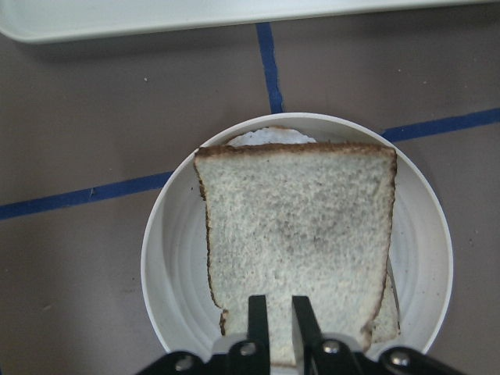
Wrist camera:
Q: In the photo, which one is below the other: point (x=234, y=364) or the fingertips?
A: Point (x=234, y=364).
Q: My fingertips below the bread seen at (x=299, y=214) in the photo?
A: Yes.
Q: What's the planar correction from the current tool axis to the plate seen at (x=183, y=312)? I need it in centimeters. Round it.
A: Left by 6 cm and down by 4 cm.
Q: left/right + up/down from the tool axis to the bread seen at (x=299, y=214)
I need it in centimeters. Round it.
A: Right by 2 cm and up by 4 cm.
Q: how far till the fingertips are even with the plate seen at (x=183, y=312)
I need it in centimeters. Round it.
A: 8 cm.
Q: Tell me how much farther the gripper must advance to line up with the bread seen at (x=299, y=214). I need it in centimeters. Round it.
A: 5 cm.
